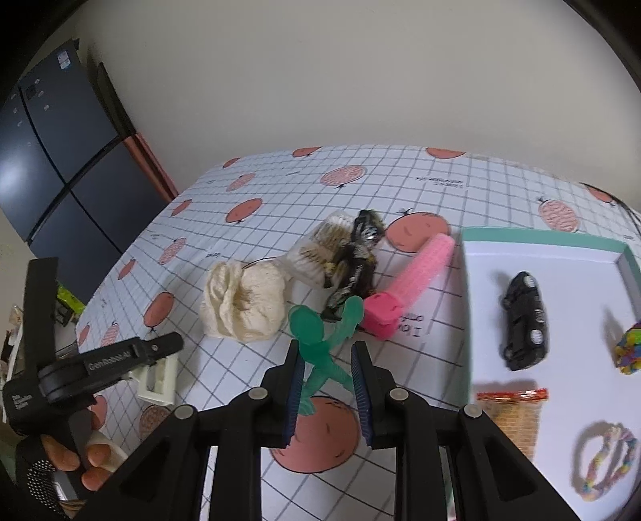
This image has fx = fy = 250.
Distance of point 520,390 from camera < 6 cm? Write 1 for yes and 0 for no.

0

Measure how far point 325,142 and point 279,420 are from each other. Reply in plain English.

Measured point to point, point 325,142 and point 279,420 are 57.9 cm apart.

For my depth test, please say which of point 325,142 and point 355,170 is the farther object. Reply in plain English.

Of point 325,142 and point 355,170, the more distant from the viewpoint is point 325,142.

Depth estimate for point 298,290, please. Reply in plain English.

The picture puts point 298,290 at a depth of 24.4 cm.

Tell me the distance from the camera to point 217,479. Reply in plain English.

The camera sees point 217,479 at a depth of 4.2 cm.

what is distance of point 373,239 to the camera
Reply in plain English.

In this image, the depth of point 373,239 is roughly 19.6 cm.

What depth does the camera see point 279,420 at? Reply in plain English.

Point 279,420 is at a depth of 7.1 cm.

